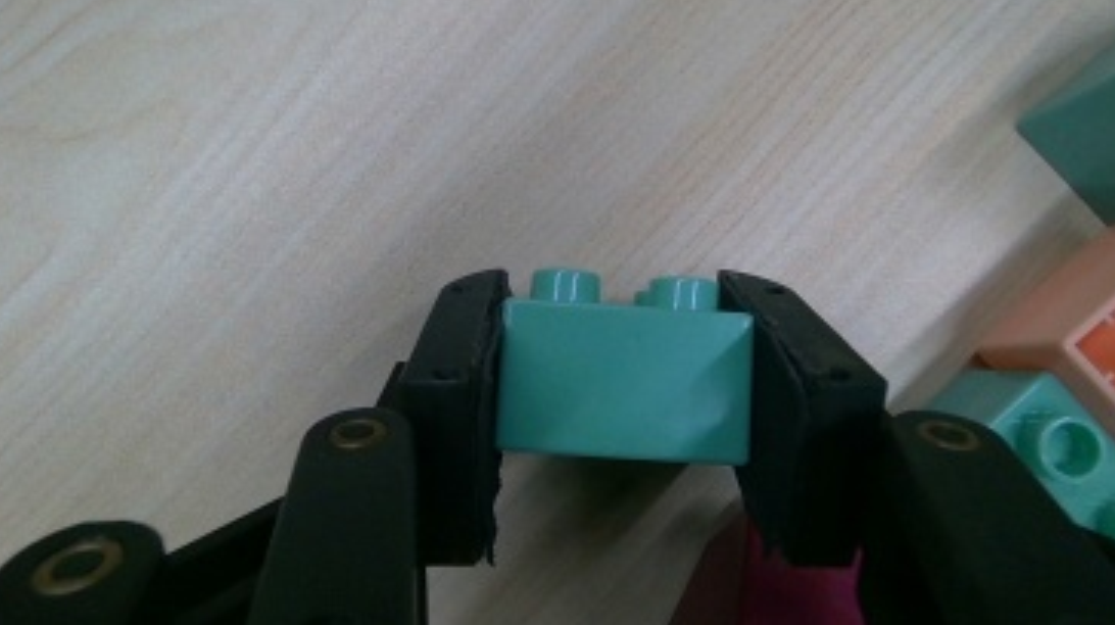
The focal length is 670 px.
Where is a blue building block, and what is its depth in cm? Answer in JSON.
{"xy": [623, 378], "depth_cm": 8.3}
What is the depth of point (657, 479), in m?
0.11
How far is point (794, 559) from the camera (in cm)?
7.6
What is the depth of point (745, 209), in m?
0.12
